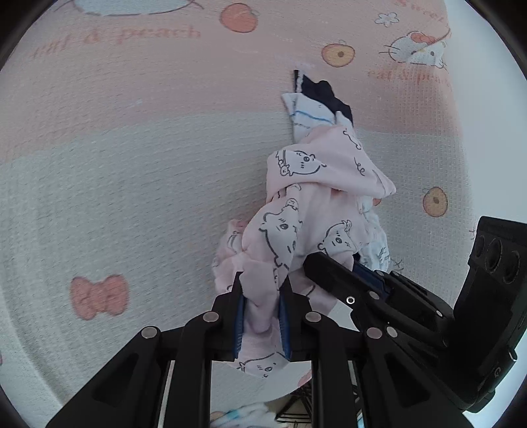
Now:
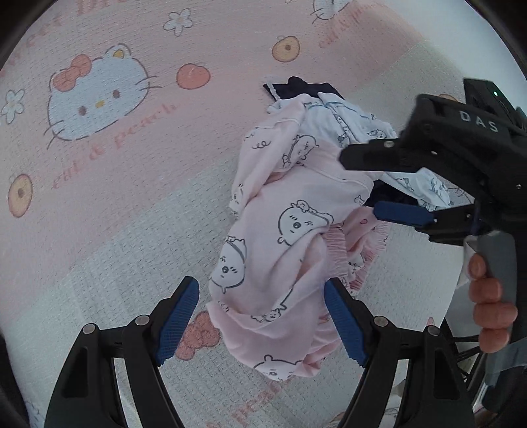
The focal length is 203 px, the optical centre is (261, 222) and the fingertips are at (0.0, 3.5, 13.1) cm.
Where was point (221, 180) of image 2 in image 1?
[197, 138]
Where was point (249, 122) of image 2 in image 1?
[258, 96]
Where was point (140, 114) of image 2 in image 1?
[164, 22]
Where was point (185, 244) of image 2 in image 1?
[125, 191]
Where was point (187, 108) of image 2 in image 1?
[211, 44]
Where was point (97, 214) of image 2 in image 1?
[52, 110]
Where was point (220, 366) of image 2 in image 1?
[118, 337]
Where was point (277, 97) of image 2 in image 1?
[299, 89]
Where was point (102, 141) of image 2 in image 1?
[108, 28]
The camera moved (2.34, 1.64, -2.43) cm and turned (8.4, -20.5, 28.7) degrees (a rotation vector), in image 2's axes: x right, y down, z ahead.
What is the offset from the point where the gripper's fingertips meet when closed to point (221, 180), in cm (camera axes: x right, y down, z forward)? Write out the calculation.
Match in image 1: (197, 138)
Lens distortion: too large to triangulate
Depth by eye ≈ 20.6 cm
Right of the camera = (x − centre x) × depth ÷ focal length = (221 − 261) × 20.6 ÷ 203 = -4.1 cm
Down from the camera = (y − centre y) × depth ÷ focal length = (180 − 222) × 20.6 ÷ 203 = -4.3 cm
Offset = (right, down, depth) − fingertips = (-4.1, -4.3, 20.6) − (0.0, 3.5, 13.1) = (-4.1, -7.8, 7.5) cm
Between the fingers? no
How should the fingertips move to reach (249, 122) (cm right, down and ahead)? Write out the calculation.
Match in image 1: (258, 96)
Lens distortion: too large to triangulate
Depth by eye ≈ 24.0 cm
Right of the camera ≈ -1.5 cm
Down from the camera ≈ -13.0 cm
Offset = (right, down, depth) − fingertips = (-1.5, -13.0, 24.0) − (0.0, 3.5, 13.1) = (-1.5, -16.5, 10.9) cm
Between the fingers? no
